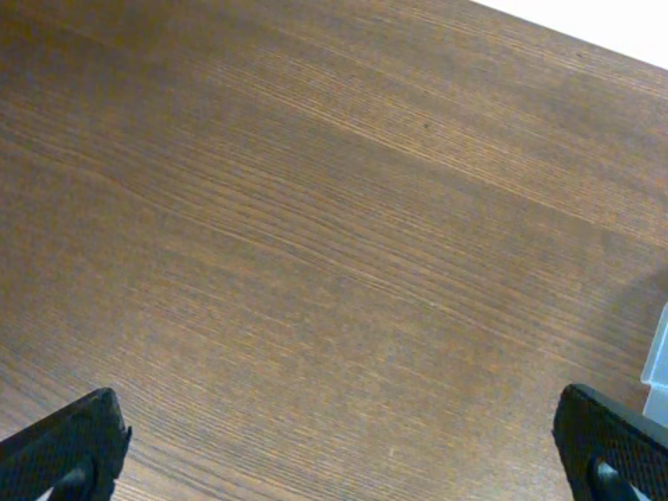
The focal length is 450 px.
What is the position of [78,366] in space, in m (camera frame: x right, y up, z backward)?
(-0.169, -0.077, -0.301)

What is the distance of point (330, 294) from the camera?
311mm

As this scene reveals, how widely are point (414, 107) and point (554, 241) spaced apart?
0.142m

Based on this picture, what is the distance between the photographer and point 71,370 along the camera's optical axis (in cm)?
30.1

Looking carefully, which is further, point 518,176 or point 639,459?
point 518,176

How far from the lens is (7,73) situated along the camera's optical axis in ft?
1.134

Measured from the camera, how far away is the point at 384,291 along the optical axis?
31.1 centimetres

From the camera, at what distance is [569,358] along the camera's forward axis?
0.992ft

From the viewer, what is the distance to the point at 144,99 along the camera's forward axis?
341mm

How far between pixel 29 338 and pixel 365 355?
225mm

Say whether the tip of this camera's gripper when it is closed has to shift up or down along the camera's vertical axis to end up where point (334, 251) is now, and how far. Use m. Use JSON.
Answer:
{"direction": "up", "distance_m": 0.033}

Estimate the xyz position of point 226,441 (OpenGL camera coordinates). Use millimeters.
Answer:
(-69, -123, -292)

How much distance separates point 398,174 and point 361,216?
42mm

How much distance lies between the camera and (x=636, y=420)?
7.3 cm

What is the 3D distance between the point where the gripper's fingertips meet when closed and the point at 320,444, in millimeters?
217

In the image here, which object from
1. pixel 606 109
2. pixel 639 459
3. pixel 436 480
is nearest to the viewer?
pixel 639 459

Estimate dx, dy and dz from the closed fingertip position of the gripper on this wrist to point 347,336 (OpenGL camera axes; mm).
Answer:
(7, -24, -210)

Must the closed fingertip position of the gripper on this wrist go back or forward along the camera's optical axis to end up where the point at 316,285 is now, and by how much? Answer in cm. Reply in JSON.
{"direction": "forward", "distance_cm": 21.7}

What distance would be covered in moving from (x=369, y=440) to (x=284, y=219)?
15.9cm

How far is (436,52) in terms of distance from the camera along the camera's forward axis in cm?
34.9

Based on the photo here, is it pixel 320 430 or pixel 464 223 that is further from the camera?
pixel 464 223

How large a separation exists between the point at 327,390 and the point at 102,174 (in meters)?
0.221

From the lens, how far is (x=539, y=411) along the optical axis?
29.5cm

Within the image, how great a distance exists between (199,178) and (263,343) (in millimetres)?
126

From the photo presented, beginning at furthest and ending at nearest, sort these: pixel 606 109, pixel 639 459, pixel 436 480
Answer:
pixel 606 109 → pixel 436 480 → pixel 639 459

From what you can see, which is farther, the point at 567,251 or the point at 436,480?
the point at 567,251

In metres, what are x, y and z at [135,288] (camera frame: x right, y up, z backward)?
(-0.135, -0.026, -0.312)
